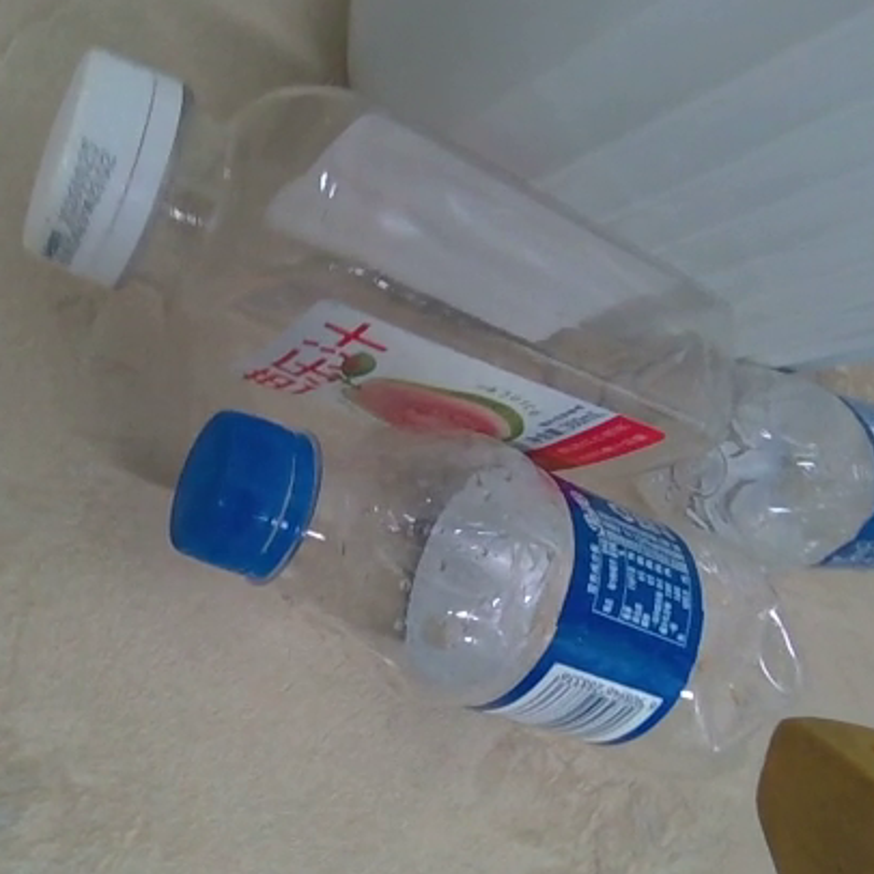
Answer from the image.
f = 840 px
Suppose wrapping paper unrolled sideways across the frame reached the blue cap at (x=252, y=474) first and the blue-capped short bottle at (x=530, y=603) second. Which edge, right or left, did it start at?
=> Left.
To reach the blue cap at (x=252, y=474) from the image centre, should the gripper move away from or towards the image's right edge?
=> Away from.
